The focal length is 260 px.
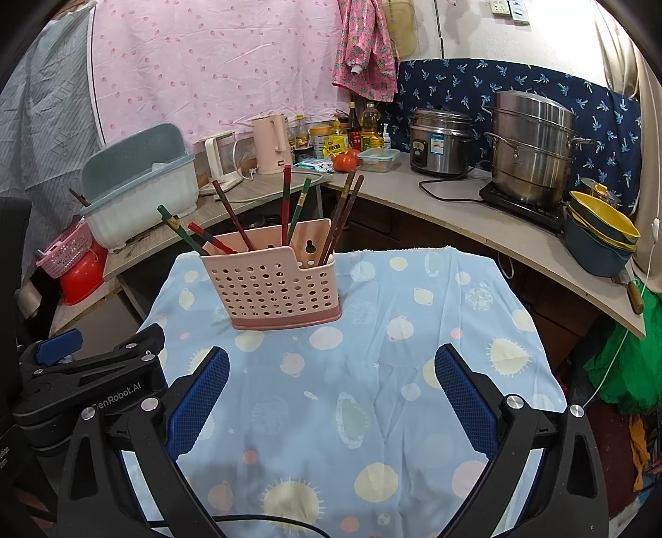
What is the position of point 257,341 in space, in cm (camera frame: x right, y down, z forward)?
(-11.6, 9.7, 37.7)

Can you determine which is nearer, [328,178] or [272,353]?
[272,353]

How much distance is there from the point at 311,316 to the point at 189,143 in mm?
846

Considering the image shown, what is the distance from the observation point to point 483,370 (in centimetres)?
28.5

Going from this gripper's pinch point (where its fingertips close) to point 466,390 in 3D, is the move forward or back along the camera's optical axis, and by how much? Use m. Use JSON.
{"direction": "back", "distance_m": 0.053}

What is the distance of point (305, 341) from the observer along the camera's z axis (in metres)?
0.370

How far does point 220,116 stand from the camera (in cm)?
80.5

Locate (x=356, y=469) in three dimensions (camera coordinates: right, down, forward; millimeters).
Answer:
(26, 206, 220)

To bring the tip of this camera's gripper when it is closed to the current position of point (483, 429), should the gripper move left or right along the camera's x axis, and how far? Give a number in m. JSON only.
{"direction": "right", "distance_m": 0.047}

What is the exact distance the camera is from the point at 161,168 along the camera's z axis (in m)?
0.552

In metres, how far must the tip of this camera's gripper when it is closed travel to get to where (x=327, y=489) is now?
0.201

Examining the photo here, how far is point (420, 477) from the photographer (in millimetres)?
201

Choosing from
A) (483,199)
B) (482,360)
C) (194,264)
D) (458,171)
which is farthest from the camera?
(458,171)

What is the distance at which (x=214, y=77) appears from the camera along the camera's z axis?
687 mm

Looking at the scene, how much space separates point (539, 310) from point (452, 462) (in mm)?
588

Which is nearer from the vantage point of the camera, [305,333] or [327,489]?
[327,489]

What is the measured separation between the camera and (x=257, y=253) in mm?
309

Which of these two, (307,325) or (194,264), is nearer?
(307,325)

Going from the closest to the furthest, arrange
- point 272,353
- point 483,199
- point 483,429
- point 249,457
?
1. point 483,429
2. point 249,457
3. point 272,353
4. point 483,199

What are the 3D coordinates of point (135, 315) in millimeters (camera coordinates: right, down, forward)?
(-629, 119, 637)

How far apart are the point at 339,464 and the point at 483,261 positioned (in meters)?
0.431

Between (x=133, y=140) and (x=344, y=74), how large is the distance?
93.5cm

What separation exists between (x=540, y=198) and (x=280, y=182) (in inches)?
32.81

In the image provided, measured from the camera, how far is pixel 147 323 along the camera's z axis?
40.9 centimetres

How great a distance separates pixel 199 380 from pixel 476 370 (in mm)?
331

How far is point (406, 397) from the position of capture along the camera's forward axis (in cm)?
28.0

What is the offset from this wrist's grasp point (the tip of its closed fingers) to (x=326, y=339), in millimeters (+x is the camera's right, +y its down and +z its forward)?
(-10, 53, 239)
